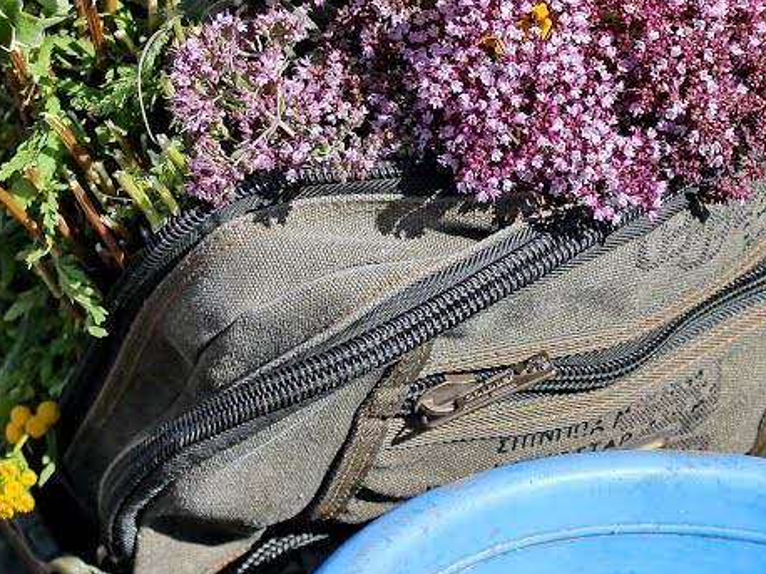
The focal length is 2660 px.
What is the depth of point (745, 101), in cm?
93.7
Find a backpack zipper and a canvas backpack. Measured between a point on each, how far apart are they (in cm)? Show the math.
Backpack zipper: at (338, 360), depth ≈ 92.6 cm
Canvas backpack: at (321, 444), depth ≈ 95.0 cm
Gap in the image plane ≈ 3.0 cm
Depth gap = 95.0 - 92.6 = 2.4 cm
Total distance = sqrt(gap in the image plane^2 + depth gap^2) = sqrt(3.0^2 + 2.4^2) = 3.8 cm
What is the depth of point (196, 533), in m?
0.980
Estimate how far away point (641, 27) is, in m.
0.930
